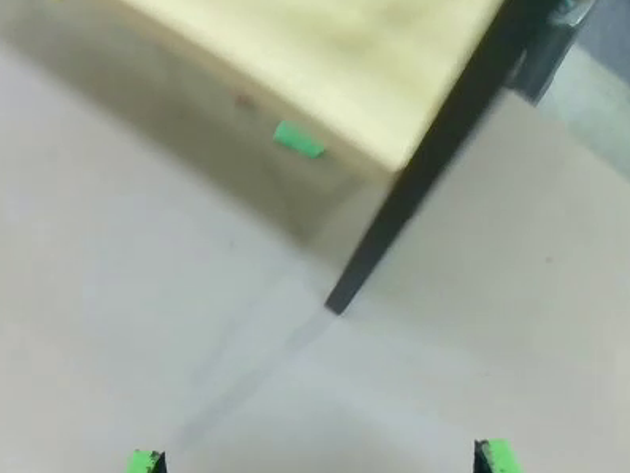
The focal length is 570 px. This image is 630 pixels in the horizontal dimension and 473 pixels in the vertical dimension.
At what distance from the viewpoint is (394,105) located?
0.174m

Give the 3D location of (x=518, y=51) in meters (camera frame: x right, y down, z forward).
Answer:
(0.040, -0.036, 0.103)

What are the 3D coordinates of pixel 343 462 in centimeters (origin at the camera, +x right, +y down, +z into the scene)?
(1.7, 12.3, 29.4)

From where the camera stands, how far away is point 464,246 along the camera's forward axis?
33.9cm

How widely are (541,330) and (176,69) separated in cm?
28.4

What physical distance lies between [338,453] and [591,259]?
20.6cm

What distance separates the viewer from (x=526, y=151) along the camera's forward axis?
366 millimetres

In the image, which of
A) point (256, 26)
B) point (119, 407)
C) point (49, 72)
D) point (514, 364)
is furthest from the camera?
point (49, 72)

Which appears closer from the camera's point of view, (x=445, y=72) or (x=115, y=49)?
(x=445, y=72)

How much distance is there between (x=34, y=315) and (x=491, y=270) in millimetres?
272

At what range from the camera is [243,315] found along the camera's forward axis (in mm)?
313

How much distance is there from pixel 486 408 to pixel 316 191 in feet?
0.534

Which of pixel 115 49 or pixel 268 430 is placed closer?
pixel 268 430

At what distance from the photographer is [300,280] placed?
0.322m

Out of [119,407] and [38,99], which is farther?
[38,99]

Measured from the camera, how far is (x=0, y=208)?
0.314 m

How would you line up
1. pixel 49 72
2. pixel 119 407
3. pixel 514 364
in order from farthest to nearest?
1. pixel 49 72
2. pixel 514 364
3. pixel 119 407

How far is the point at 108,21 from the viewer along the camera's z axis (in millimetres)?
364

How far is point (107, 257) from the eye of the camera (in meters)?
0.313

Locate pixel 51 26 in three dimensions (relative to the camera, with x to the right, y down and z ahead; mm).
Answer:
(-184, -153, 358)

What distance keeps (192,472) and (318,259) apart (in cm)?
13.8

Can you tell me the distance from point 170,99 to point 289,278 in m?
0.138

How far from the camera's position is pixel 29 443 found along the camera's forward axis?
276 mm
